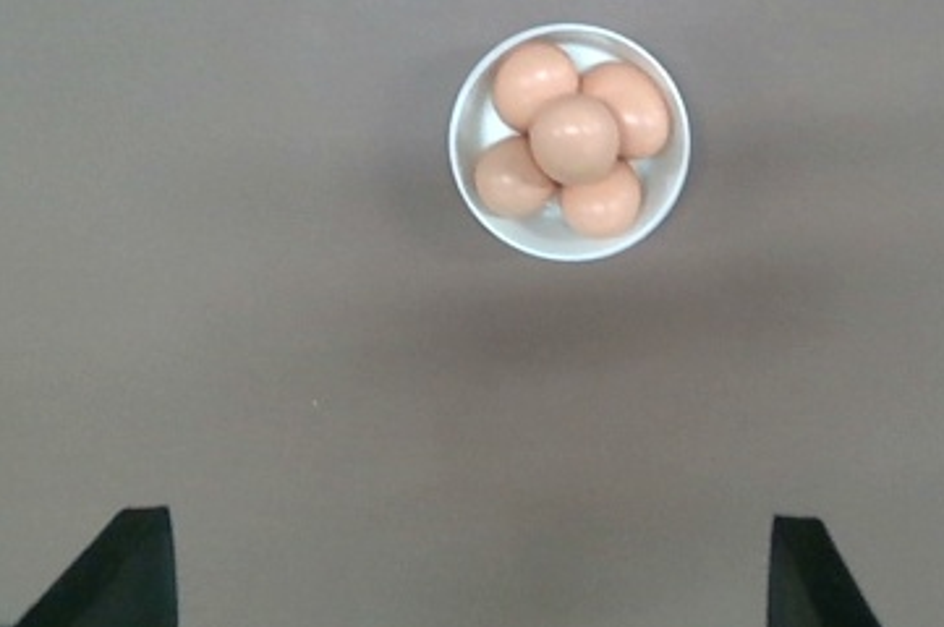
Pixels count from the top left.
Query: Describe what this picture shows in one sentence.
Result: A round metal bowl of brown eggs sits on a plain grey-brown surface, with two dark gripper jaws at the bottom corners.
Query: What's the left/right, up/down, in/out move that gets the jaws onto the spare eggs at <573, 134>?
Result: About 2.7 cm right, 3.7 cm up and 34.4 cm forward.
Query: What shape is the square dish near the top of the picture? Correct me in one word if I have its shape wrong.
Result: Round
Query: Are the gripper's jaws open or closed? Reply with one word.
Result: Open
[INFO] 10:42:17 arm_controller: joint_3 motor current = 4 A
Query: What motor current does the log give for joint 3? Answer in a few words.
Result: 4 A
